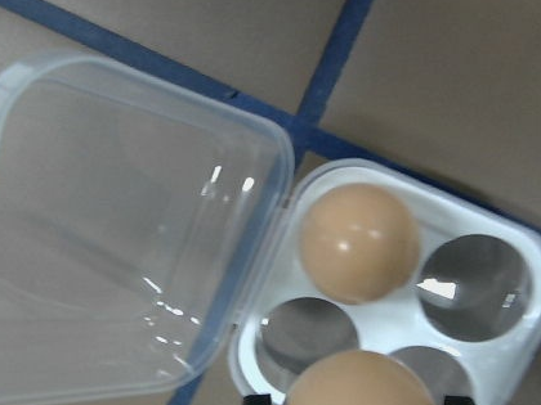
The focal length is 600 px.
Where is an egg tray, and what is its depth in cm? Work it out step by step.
Position in the image: (482, 370)
Endpoints: (262, 259), (526, 368)
Apparent size = √((526 − 262)² + (368 − 259)²) = 286 px
Actual size ≈ 11.6 cm
Distance from the camera = focal length × actual size / apparent size = 600 × 11.6 / 286 = 24.3 cm
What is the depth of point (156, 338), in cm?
27.1
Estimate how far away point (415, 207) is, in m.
0.234
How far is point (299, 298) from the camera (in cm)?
24.0
